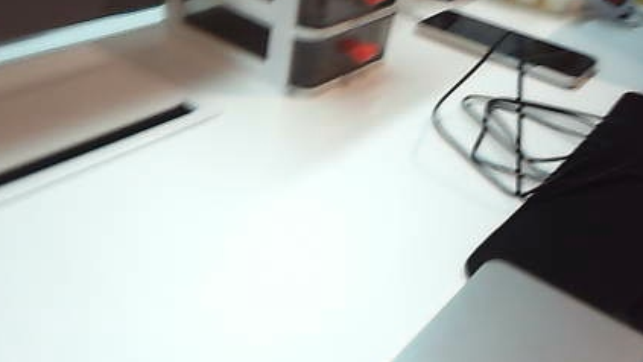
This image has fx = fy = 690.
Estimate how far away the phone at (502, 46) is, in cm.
65.9
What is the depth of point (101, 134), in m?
0.455
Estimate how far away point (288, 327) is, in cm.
33.3
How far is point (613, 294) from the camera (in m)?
0.377
